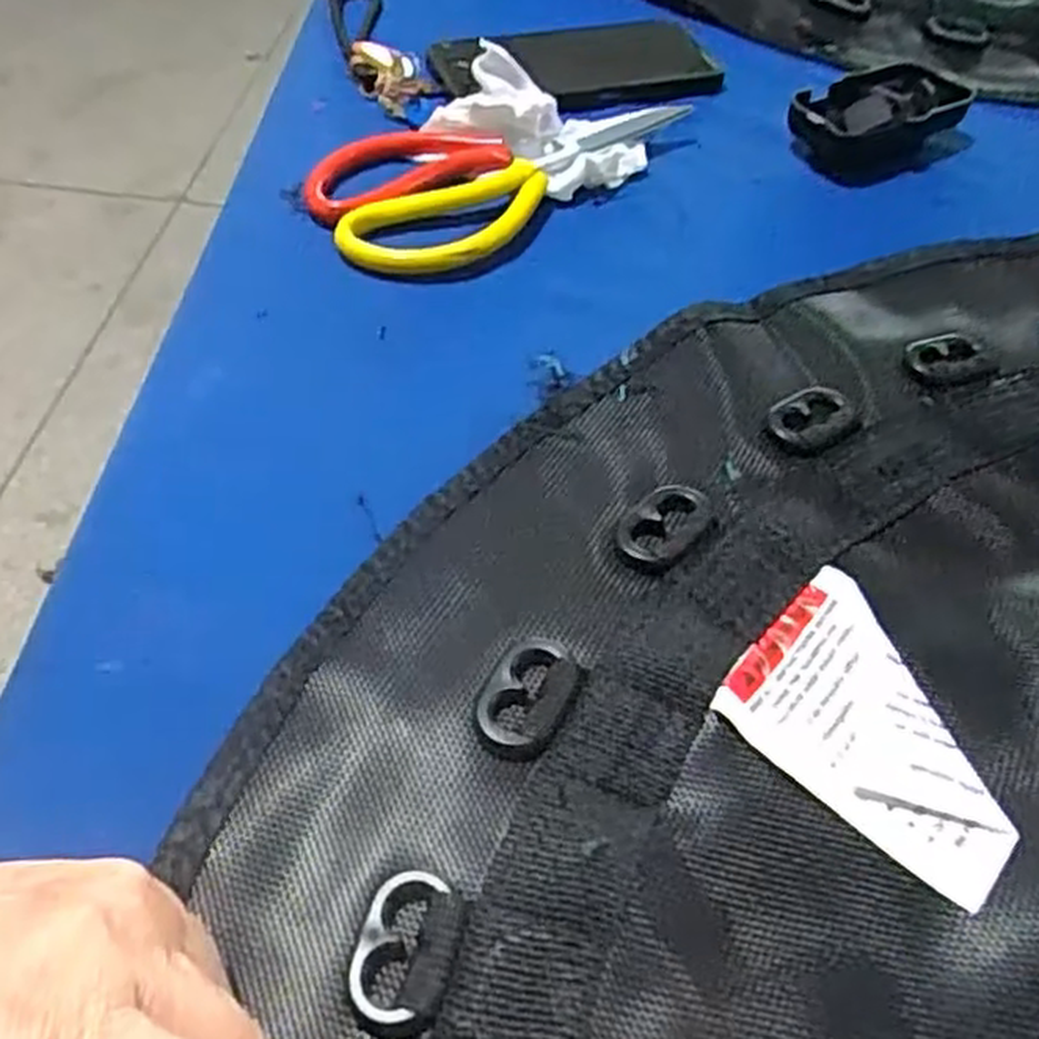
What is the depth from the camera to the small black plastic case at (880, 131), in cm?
53.4
